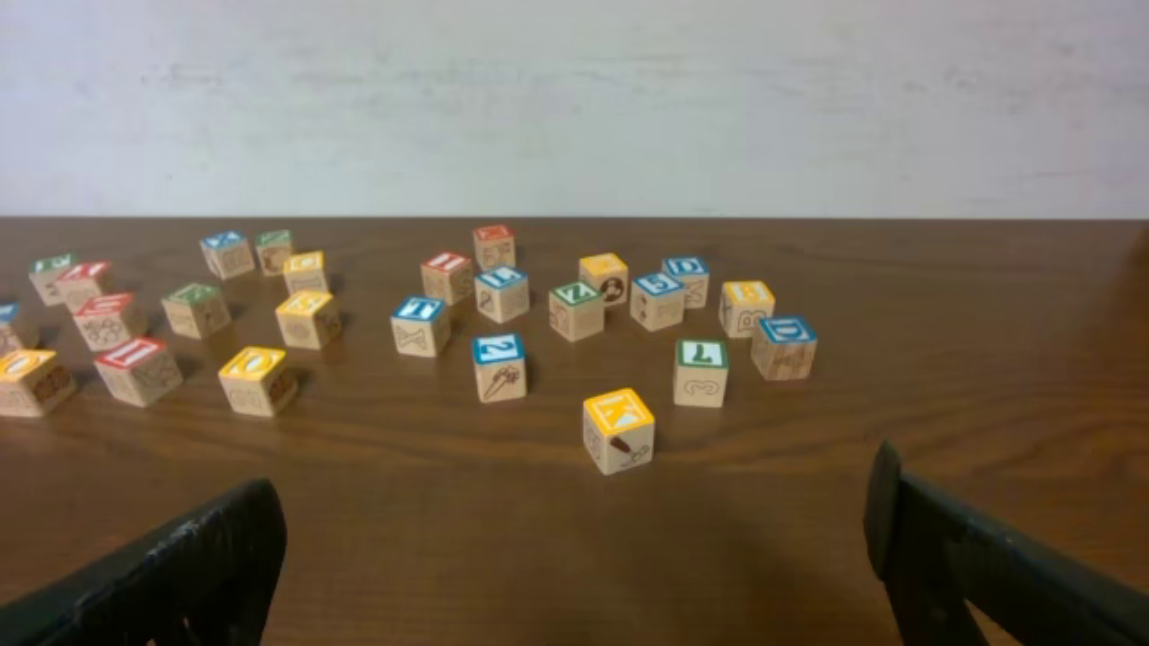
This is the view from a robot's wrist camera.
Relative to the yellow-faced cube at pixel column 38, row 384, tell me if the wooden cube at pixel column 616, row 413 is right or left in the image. right
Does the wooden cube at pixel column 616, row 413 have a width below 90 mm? Yes.
